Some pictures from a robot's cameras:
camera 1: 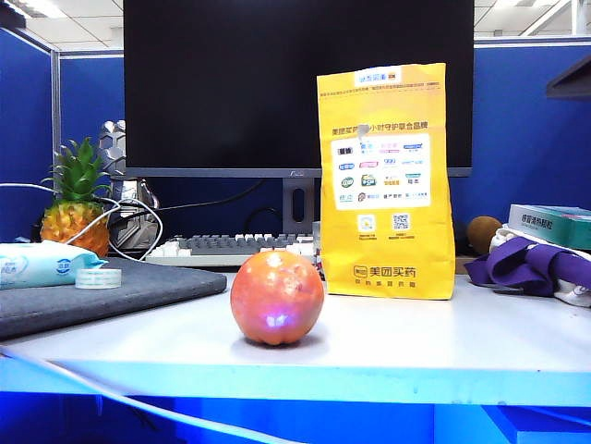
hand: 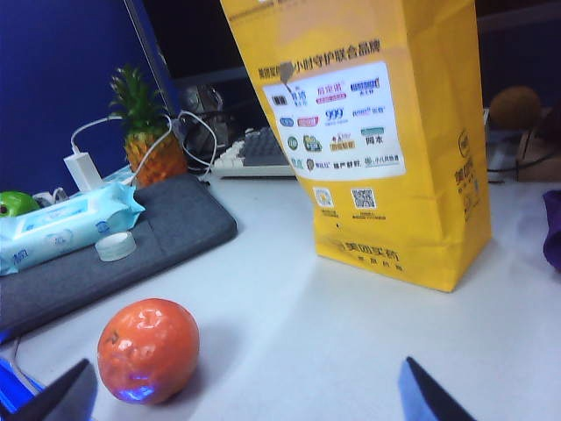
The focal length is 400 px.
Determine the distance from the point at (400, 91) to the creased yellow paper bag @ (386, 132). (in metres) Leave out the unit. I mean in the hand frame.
0.032
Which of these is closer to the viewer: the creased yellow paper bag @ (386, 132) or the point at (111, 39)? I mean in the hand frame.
creased yellow paper bag @ (386, 132)
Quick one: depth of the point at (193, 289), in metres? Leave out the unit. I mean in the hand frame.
0.449
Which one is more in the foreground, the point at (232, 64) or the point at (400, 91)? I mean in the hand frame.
point at (400, 91)
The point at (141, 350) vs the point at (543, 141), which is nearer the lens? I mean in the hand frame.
point at (141, 350)
